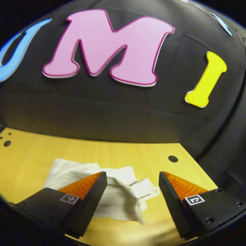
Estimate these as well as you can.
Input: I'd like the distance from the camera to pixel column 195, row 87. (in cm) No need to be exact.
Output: ~32 centimetres
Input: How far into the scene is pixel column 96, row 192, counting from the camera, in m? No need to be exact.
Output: ~0.09 metres
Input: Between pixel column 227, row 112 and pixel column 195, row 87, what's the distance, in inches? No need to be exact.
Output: ~15 inches
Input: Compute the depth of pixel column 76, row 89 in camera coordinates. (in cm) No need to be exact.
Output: ~28 centimetres
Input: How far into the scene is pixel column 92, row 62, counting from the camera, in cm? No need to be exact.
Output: ~24 centimetres
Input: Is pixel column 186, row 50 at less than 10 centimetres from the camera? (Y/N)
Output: N
